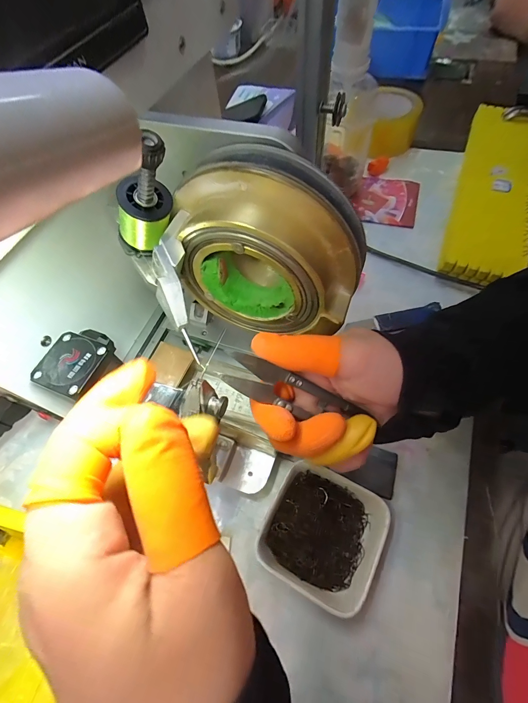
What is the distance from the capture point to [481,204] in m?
0.39

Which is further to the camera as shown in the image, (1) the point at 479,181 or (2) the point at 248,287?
(1) the point at 479,181

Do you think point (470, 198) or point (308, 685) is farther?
point (470, 198)

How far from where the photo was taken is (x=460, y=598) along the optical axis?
0.754ft

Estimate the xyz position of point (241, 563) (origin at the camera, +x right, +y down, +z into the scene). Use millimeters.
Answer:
(-17, 162, 246)

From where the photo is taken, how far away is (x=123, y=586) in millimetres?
80

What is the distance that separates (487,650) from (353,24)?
0.53 metres

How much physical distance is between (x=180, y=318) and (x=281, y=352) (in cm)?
5.6

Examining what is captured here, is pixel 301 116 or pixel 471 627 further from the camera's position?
pixel 301 116

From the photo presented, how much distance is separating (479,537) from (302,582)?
0.468 feet

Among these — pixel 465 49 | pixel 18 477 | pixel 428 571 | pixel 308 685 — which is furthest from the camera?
pixel 465 49

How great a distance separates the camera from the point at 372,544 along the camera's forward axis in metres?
0.24

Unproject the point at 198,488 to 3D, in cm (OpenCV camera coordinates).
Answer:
(-1.9, 4.0, 9.3)

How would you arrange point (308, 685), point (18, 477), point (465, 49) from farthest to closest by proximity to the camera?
point (465, 49) → point (18, 477) → point (308, 685)

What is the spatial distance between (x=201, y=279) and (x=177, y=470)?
135 mm

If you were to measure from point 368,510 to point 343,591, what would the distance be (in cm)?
5.8

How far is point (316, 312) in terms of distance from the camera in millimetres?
189

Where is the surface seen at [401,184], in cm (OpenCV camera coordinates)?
(18.9, -22.9, 44.1)

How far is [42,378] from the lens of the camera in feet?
0.70

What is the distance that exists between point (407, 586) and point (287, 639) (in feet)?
0.31

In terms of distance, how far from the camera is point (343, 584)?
0.748 feet

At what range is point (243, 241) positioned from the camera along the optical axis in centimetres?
16.0

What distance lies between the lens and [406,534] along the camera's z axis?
0.824 ft
